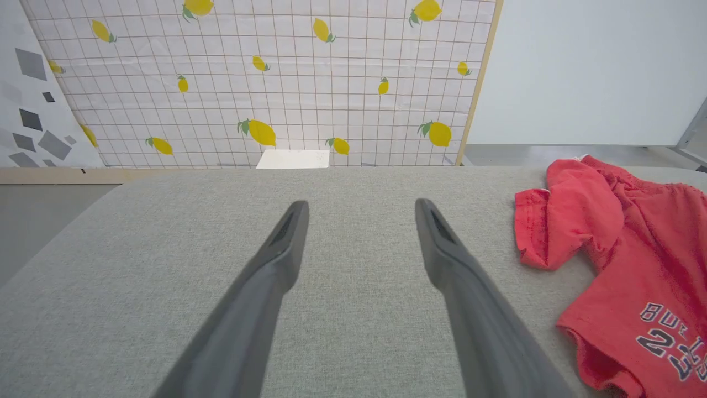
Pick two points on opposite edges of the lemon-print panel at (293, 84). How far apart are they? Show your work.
Actual size ≈ 127.2 cm
Edge pixels: (58, 84), (476, 84)
Size in the image = 476 - 58 = 418 px
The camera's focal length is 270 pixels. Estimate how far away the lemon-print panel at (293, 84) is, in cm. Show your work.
Distance from the camera = focal length · actual size / size in the image = 270 · 127.2 / 418 = 82.2 cm
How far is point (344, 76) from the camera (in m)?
0.799
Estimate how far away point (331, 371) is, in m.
0.184
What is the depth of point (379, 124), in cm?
89.0
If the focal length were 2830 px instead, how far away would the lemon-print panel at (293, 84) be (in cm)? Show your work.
Distance from the camera = focal length · actual size / size in the image = 2830 · 127.2 / 418 = 861.2 cm
